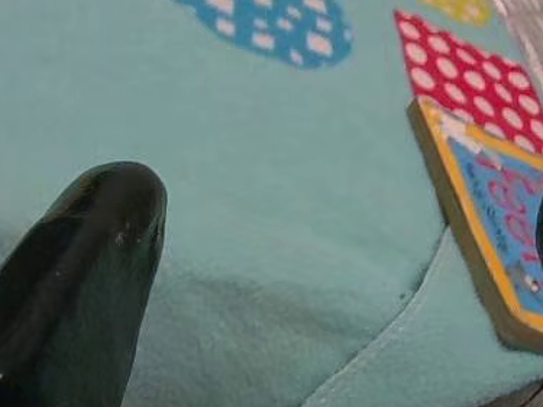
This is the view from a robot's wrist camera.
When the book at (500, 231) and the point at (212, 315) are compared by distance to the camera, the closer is the point at (212, 315).
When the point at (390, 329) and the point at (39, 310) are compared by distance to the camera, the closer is the point at (39, 310).
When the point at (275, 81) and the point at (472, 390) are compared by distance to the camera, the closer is the point at (472, 390).
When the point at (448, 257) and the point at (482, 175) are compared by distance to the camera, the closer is the point at (448, 257).
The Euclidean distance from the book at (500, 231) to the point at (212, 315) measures 158mm.
